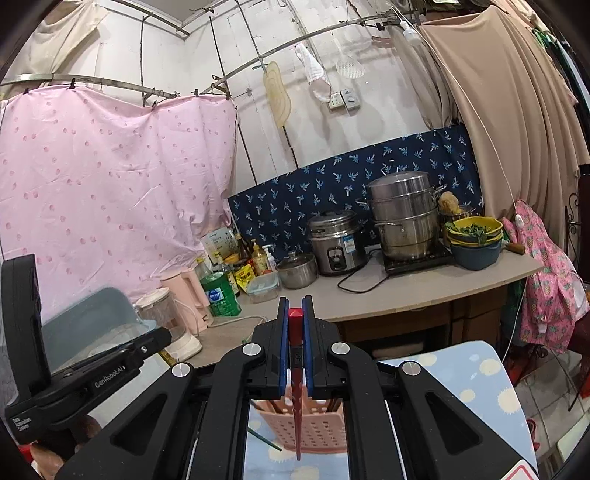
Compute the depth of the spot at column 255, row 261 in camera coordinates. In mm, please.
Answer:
1203 mm
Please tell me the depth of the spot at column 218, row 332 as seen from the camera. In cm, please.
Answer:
75.6 cm
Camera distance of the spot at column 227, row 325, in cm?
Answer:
79.7 cm
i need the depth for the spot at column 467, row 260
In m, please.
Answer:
0.648 m
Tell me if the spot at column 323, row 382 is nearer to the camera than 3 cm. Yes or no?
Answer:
no
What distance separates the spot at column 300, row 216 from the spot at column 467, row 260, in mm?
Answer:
886 mm
